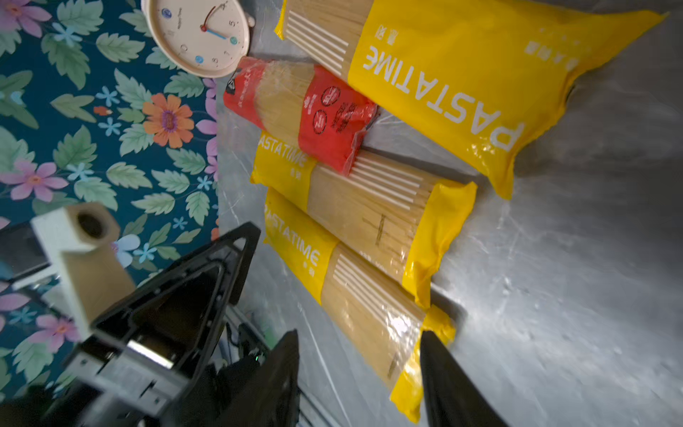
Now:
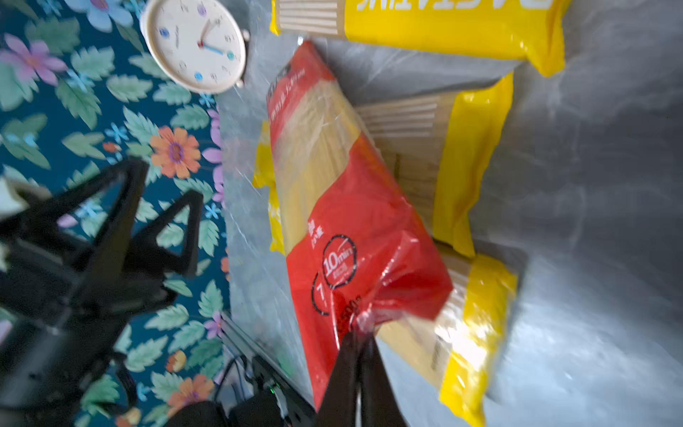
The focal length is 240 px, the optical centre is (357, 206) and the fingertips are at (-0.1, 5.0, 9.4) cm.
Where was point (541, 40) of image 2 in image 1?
[499, 169]
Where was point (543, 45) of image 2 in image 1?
[500, 173]
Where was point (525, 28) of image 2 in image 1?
[490, 157]
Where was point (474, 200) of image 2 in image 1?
[435, 269]
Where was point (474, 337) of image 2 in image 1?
[419, 365]
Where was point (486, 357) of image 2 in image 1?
[424, 380]
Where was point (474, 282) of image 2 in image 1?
[425, 327]
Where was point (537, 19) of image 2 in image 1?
[499, 155]
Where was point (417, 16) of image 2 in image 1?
[412, 106]
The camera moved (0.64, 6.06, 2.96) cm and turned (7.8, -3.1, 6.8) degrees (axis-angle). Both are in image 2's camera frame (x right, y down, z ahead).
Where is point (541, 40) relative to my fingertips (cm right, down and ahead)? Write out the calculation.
Match in image 1: (499, 169)
Lens distortion: small
Without the rotation = (499, 169) rotated by (-7.8, 3.1, -6.8) degrees = (511, 184)
Parallax in y = 184 - 40 = 144 px
Pixels from centre = 184 - 206 = -22 px
Depth = (focal length * move down - pixels from centre * move ahead) / parallax = (240 * 6.06 - (-22) * 2.96) / 144 = (1454.4 - (-65.12)) / 144 = 1519.52 / 144 = 10.6 cm
Right of the camera ≈ 8.1 cm
Down from the camera ≈ -6.9 cm
From the fingertips = (right, down, depth) - fingertips = (8.1, -6.9, 10.6) - (-0.1, 5.0, 9.4) = (8.2, -11.9, 1.2) cm
If I closed now, would that point be between the fingertips? no
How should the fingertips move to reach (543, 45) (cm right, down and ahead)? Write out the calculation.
Match in image 1: (500, 173)
Lens distortion: small
Without the rotation = (500, 173) rotated by (-7.8, 3.1, -6.8) degrees = (513, 188)
Parallax in y = 188 - 45 = 143 px
Pixels from centre = 188 - 206 = -18 px
Depth = (focal length * move down - pixels from centre * move ahead) / parallax = (240 * 6.06 - (-18) * 2.96) / 143 = (1454.4 - (-53.28)) / 143 = 1507.68 / 143 = 10.5 cm
Right of the camera ≈ 8.2 cm
Down from the camera ≈ -6.6 cm
From the fingertips = (right, down, depth) - fingertips = (8.2, -6.6, 10.5) - (-0.1, 5.0, 9.4) = (8.3, -11.6, 1.1) cm
If I closed now, would that point be between the fingertips? no
